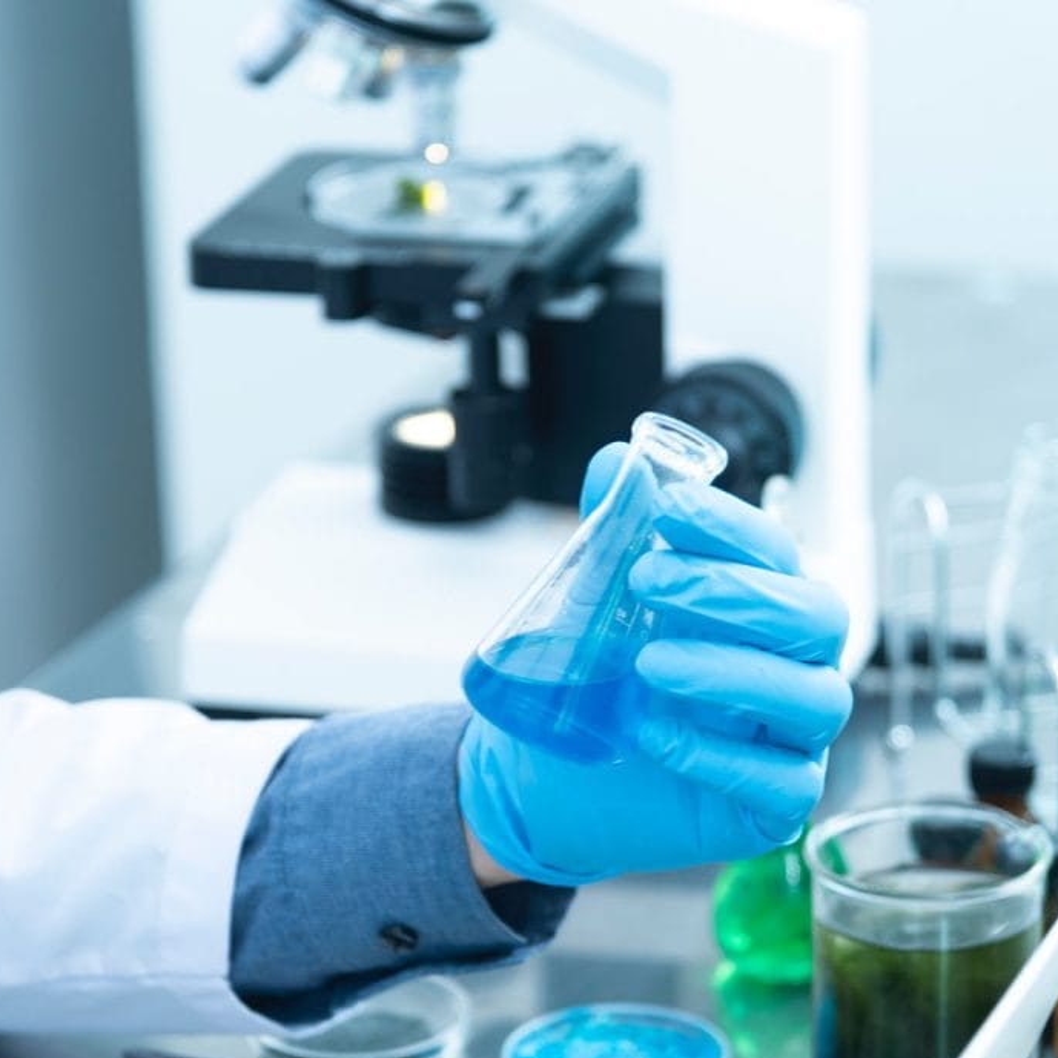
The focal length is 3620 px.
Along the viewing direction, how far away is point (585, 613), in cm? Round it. It's 95 cm away.
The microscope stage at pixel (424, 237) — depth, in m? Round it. Estimated at 1.39 m.
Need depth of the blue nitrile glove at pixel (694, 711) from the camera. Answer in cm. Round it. Roughly 97 cm from the viewpoint.
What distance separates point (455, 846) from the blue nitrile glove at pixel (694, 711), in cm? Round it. They're about 14 cm apart.
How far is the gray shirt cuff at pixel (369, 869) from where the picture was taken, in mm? Depth: 1093 mm.
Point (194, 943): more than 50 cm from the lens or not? Yes.
